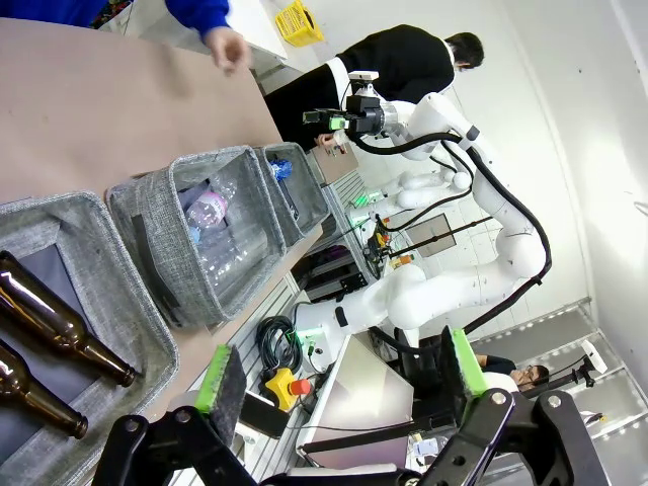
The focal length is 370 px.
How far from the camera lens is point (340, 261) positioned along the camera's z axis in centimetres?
233.3

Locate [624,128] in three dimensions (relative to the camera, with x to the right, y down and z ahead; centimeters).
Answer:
(194.9, -78.4, 171.3)

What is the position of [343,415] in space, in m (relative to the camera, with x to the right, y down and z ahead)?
(0.055, 0.482, 0.983)

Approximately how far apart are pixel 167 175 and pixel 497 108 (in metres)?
3.493

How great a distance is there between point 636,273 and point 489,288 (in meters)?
2.518

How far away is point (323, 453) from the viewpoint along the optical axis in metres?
0.758

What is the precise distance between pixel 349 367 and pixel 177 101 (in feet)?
3.055

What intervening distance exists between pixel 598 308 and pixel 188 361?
4.346 metres

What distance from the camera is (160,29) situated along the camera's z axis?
1.791 meters

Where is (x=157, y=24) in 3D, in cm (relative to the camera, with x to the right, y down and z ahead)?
(-100.8, -134.8, 175.7)

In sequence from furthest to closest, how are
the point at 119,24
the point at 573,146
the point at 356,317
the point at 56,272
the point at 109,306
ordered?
the point at 573,146
the point at 119,24
the point at 356,317
the point at 109,306
the point at 56,272

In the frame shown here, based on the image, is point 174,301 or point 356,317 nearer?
point 174,301

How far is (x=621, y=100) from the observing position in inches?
63.14

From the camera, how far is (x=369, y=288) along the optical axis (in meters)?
1.013

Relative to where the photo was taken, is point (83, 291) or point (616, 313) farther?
point (616, 313)

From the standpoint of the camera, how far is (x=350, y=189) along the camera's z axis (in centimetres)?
241.6

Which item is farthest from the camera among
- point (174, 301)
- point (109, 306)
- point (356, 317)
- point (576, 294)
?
point (576, 294)

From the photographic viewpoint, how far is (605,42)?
144.5 cm

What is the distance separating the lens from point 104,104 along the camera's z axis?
47.0cm

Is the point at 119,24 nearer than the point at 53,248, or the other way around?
the point at 53,248

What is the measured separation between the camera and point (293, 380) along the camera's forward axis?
84.5 centimetres

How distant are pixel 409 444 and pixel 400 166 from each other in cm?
269.3

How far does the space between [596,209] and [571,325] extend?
1429 mm
